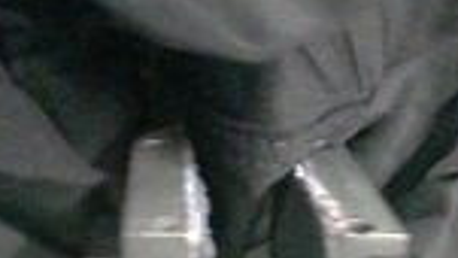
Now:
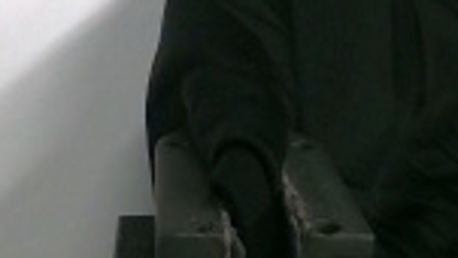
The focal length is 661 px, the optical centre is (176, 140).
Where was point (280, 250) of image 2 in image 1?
on the gripper
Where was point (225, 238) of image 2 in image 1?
on the gripper
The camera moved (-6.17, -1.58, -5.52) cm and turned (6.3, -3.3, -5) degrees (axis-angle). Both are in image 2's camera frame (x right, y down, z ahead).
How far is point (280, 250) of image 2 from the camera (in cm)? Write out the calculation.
In image 1: it moves with the camera, so can't triangulate
Estimated depth ≈ 8.4 cm
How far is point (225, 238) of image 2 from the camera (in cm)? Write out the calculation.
In image 1: it moves with the camera, so can't triangulate
Estimated depth ≈ 8.1 cm
